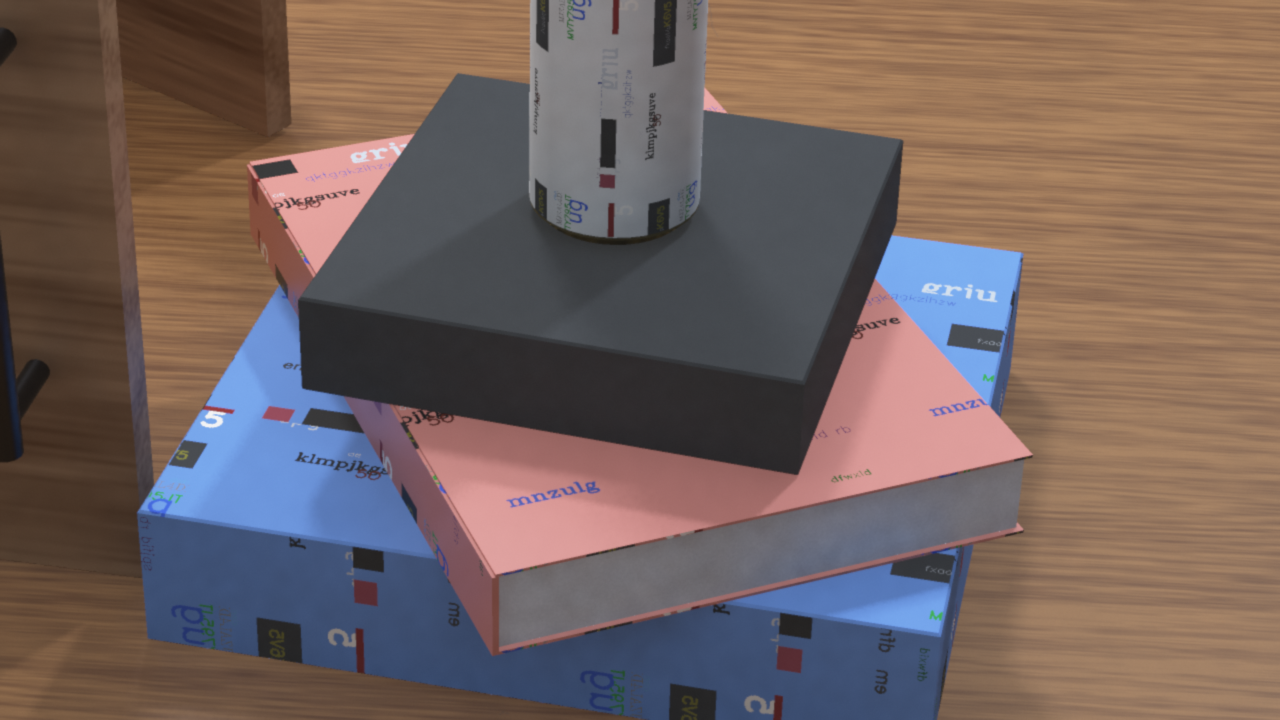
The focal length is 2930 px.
[request] Which is closest to the camera between the box at column 605, row 320 and the spot at pixel column 768, row 113?
[reply] Weighing the box at column 605, row 320 against the spot at pixel column 768, row 113 for camera distance, the nearer is the box at column 605, row 320.
[request] Which is closest to the camera between the spot at pixel column 899, row 257 and the spot at pixel column 867, row 414?
[reply] Weighing the spot at pixel column 899, row 257 against the spot at pixel column 867, row 414 for camera distance, the nearer is the spot at pixel column 867, row 414.
[request] Which is closest to the camera between the spot at pixel column 884, row 4 and the spot at pixel column 1002, row 383?
[reply] Weighing the spot at pixel column 884, row 4 against the spot at pixel column 1002, row 383 for camera distance, the nearer is the spot at pixel column 1002, row 383.
[request] Which is closest to the camera between the spot at pixel column 978, row 290 and the spot at pixel column 520, row 71?
[reply] Weighing the spot at pixel column 978, row 290 against the spot at pixel column 520, row 71 for camera distance, the nearer is the spot at pixel column 978, row 290.
[request] Find the distance between the spot at pixel column 520, row 71 and the box at column 605, row 320. In centimeters, please.
[reply] Going straight from the spot at pixel column 520, row 71 to the box at column 605, row 320 covers 38.8 centimetres.
